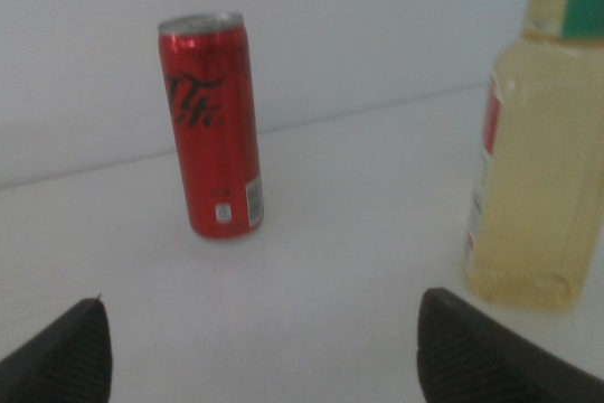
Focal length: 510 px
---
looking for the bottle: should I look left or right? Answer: right
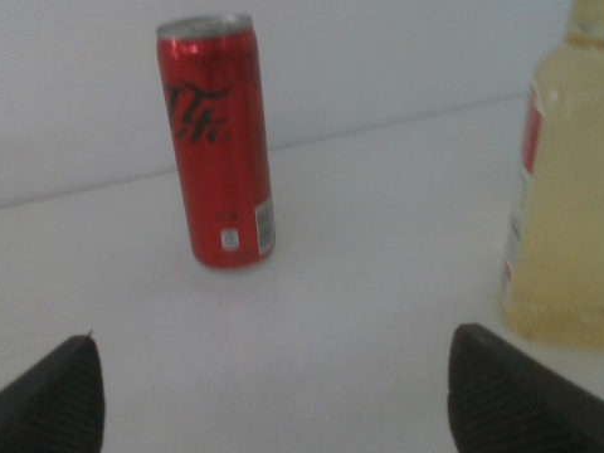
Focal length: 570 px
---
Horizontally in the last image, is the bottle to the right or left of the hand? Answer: right
